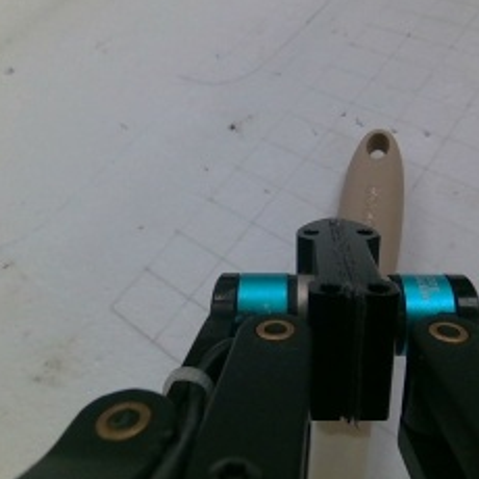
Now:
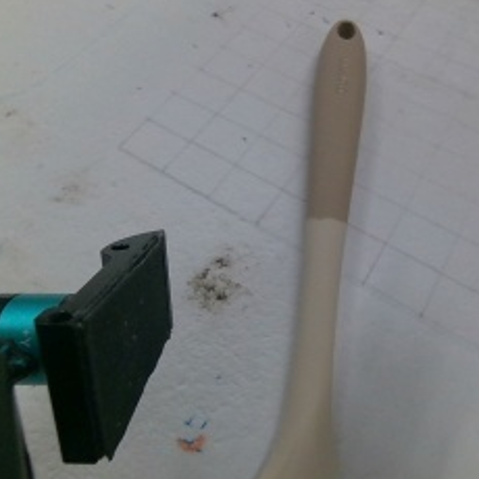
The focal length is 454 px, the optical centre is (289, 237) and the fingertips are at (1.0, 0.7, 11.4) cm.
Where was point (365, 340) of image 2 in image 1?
out of view
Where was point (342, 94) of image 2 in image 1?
[372, 230]
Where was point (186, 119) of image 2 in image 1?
[187, 267]
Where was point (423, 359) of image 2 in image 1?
out of view
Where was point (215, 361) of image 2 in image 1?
out of view
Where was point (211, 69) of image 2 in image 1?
[221, 198]
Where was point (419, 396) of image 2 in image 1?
out of view
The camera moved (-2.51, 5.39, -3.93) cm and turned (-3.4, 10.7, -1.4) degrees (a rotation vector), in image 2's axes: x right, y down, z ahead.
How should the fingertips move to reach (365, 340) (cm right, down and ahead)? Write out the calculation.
Match in image 1: out of view, so can't triangulate
Depth by eye ≈ 16.0 cm
Right of the camera = (x − centre x) × depth ÷ focal length = (365 − 289) × 16.0 ÷ 454 = 2.7 cm
Down from the camera = (y − centre y) × depth ÷ focal length = (340 − 237) × 16.0 ÷ 454 = 3.6 cm
From the fingertips = (right, down, depth) − fingertips = (2.7, 3.6, 16.0) − (1.0, 0.7, 11.4) = (1.7, 2.9, 4.6) cm
Between the fingers? no
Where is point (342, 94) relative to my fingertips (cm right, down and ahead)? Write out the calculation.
Match in image 1: (372, 230)
Lens distortion: small
Corrected for the turn = (372, 230) rotated by (3.4, -10.7, 1.4) degrees = (287, 204)
Parallax in y = 204 − 94 = 110 px
Pixels from centre = 204 − 237 = -33 px
Depth = (focal length × move down − pixels from centre × move ahead) ÷ parallax = (454 × 5.39 − (-33) × (-3.93)) ÷ 110 = (2447.06 − 129.69) ÷ 110 = 2317.37 ÷ 110 = 21.1 cm
Right of the camera = (x − centre x) × depth ÷ focal length = (342 − 289) × 21.1 ÷ 454 = 2.5 cm
Down from the camera = (y − centre y) × depth ÷ focal length = (94 − 237) × 21.1 ÷ 454 = -6.6 cm
From the fingertips = (right, down, depth) − fingertips = (2.5, -6.6, 21.1) − (1.0, 0.7, 11.4) = (1.5, -7.3, 9.7) cm
Between the fingers? no
